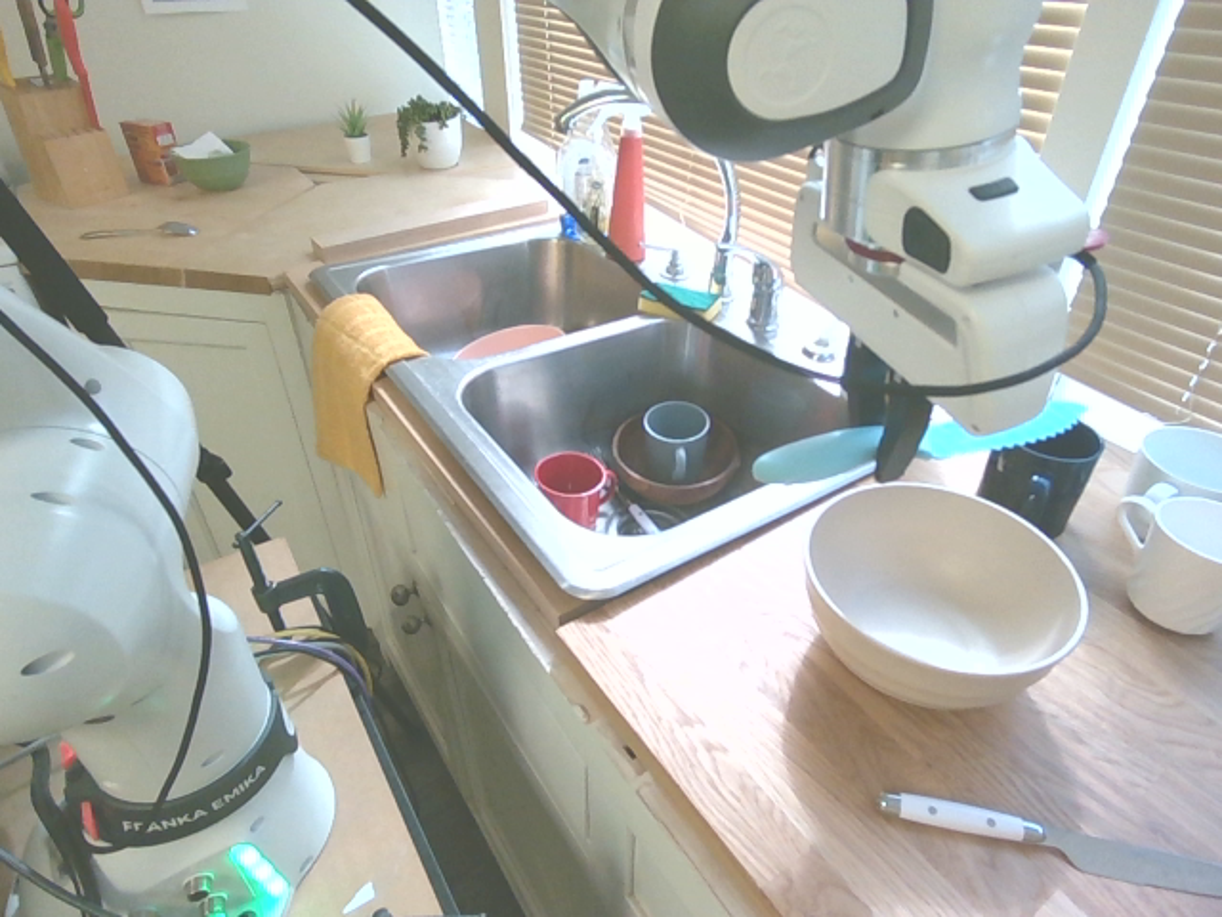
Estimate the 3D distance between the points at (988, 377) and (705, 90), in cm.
17.8
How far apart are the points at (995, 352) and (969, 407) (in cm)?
3.7
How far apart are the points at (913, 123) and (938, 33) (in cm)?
3.6
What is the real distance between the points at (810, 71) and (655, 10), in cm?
6.3
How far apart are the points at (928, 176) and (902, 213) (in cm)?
1.8
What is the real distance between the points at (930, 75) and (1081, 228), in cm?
9.1
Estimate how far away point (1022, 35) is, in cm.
31.0
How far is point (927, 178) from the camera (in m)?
0.332
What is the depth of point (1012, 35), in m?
0.306
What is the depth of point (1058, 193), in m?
0.322
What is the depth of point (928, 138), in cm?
32.6
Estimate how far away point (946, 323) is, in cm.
36.4
